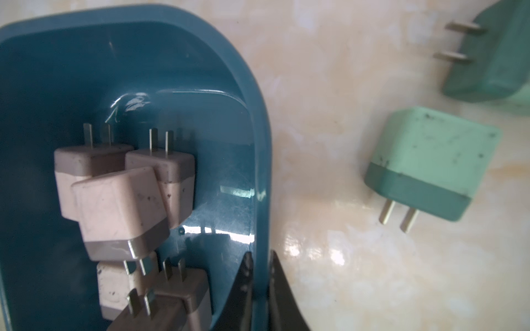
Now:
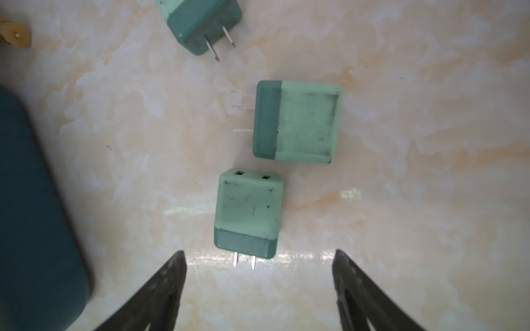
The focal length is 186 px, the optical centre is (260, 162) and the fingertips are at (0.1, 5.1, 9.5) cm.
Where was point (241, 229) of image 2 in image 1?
[432, 178]
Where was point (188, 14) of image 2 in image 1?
out of view
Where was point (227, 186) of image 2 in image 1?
[428, 121]
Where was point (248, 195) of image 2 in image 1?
[456, 137]
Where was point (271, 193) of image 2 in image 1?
[492, 139]
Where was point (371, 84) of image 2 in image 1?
out of view
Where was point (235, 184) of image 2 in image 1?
[440, 119]
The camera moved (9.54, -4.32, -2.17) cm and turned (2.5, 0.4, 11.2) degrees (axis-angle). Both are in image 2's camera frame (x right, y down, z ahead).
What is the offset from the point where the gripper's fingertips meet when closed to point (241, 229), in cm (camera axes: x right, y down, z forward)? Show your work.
In image 1: (432, 178)
Lens distortion: small
Corrected for the turn = (432, 178) rotated by (-2.5, -0.4, -11.2) degrees = (430, 153)
Parallax in x = 430 - 241 = 189 px
Pixels from centre = 430 - 260 = 170 px
Depth = (focal length * move right - pixels from centre * move ahead) / parallax = (186 * 9.54 - 170 * (-2.17)) / 189 = (1774.44 - (-368.9)) / 189 = 2143.34 / 189 = 11.3 cm
Right of the camera ~ -1.1 cm
Down from the camera ~ 3.8 cm
From the fingertips = (right, down, depth) - fingertips = (-1.1, 3.8, 11.3) - (0.1, 5.1, 9.5) = (-1.2, -1.3, 1.8) cm
Between the fingers? no
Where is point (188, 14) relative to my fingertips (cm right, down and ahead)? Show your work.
In image 1: out of view, so can't triangulate
Depth by eye ~ 10.3 cm
Right of the camera ~ -4.0 cm
Down from the camera ~ -7.7 cm
From the fingertips = (right, down, depth) - fingertips = (-4.0, -7.7, 10.3) - (0.1, 5.1, 9.5) = (-4.1, -12.8, 0.8) cm
Between the fingers? no
